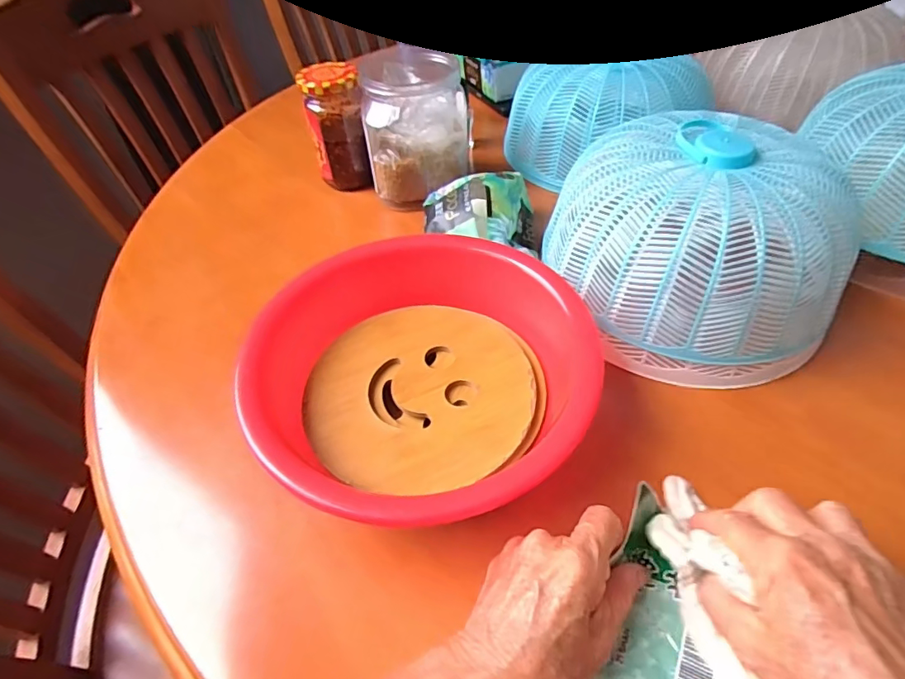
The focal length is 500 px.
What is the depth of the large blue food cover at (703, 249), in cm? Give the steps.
Endpoints: (541, 249), (860, 249)
True size: about 25.3 cm
Size in the image = 860 - 541 = 319 px
Distance from the camera = focal length * true size / size in the image = 500 * 25.3 / 319 = 39.7 cm
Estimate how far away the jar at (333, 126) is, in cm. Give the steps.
Endpoints: (324, 61), (347, 191)
True size: about 15.1 cm
Size in the image = sqrt((347 - 324)^2 + (191 - 61)^2) = 132 px
Distance from the camera = focal length * true size / size in the image = 500 * 15.1 / 132 = 57.2 cm
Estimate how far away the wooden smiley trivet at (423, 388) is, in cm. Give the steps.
Endpoints: (302, 403), (544, 403)
True size: about 17.4 cm
Size in the image = 544 - 302 = 242 px
Distance from the camera = focal length * true size / size in the image = 500 * 17.4 / 242 = 36.0 cm
